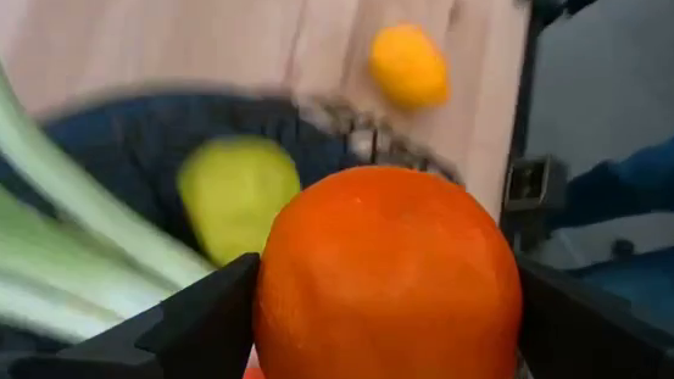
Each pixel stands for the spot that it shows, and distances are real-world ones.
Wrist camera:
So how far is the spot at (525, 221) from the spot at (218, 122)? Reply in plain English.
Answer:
Roughly 28.6 centimeters.
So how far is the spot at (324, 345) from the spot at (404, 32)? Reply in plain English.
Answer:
Roughly 29.5 centimeters.
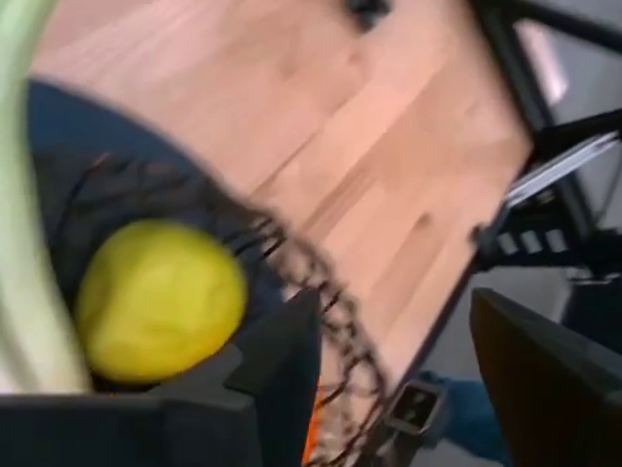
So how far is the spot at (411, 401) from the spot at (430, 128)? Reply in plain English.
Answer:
Roughly 28.3 centimeters.
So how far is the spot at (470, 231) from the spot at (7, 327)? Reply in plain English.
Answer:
Roughly 44.6 centimeters.
